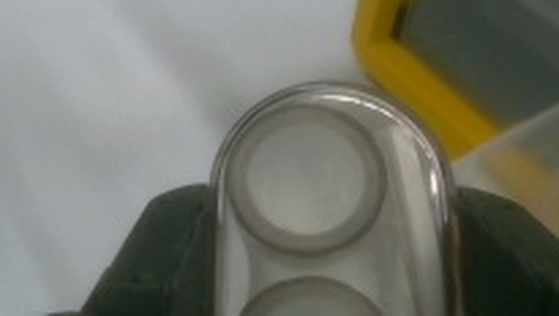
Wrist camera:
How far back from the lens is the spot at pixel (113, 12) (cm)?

Roughly 35.0 cm from the viewpoint.

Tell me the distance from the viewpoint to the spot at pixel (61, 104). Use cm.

Approximately 29.6 cm.

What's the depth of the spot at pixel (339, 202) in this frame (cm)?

It's roughly 8.3 cm from the lens.

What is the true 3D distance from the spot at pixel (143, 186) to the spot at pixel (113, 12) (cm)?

It comes to 13.4 cm.

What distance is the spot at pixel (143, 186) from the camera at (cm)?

Estimated at 26.6 cm.

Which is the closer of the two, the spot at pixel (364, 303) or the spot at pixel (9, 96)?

The spot at pixel (364, 303), it seems.

